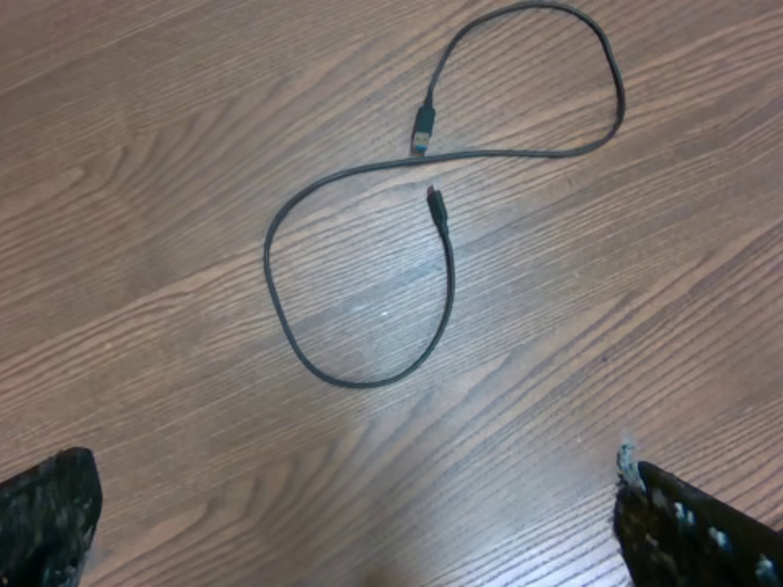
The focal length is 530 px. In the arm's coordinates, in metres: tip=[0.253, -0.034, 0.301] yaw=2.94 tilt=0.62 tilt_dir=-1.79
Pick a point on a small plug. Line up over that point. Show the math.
Small plug: at (426, 113)
Where the gripper would land: (359, 406)
Gap right in the picture ~ 0.052 m
Gap up in the picture ~ 0.234 m
Picture right, in the arm's axes = (cos(yaw), sin(yaw)) = (cos(2.94), sin(2.94)) = (-0.980, 0.200)
Picture up, in the arm's axes = (-sin(yaw), cos(yaw)) = (-0.200, -0.980)
Move = gap right * picture right + gap up * picture up = 0.052 * (-0.980, 0.200) + 0.234 * (-0.200, -0.980) = (-0.098, -0.219) m
Target = tip + move = (0.253, -0.034) + (-0.098, -0.219) = (0.155, -0.253) m
Length of the move = sqrt((-0.098)**2 + (-0.219)**2) = 0.240 m
Lined up to begin with (within 0.02 m)? 0.240 >= 0.02, so no
